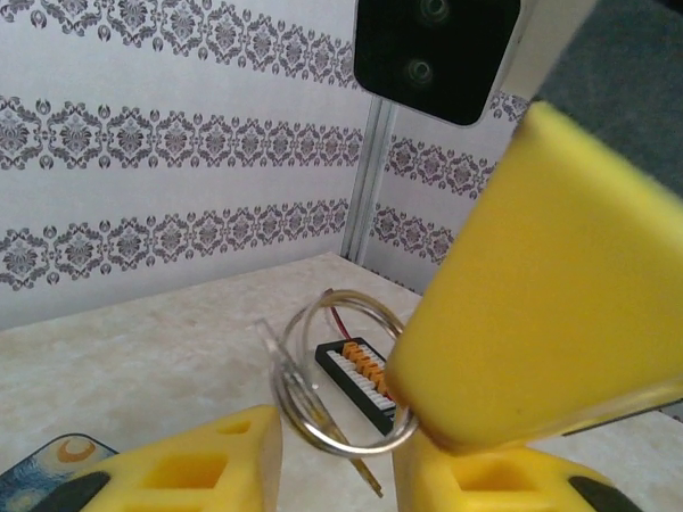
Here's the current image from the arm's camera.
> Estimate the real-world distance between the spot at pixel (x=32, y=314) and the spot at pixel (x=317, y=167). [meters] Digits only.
0.474
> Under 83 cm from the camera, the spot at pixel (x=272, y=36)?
yes
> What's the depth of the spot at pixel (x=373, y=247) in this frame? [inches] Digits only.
35.8
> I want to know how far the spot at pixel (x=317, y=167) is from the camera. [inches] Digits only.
30.8
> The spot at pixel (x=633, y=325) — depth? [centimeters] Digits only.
4.5
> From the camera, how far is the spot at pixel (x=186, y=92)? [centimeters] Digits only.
55.2
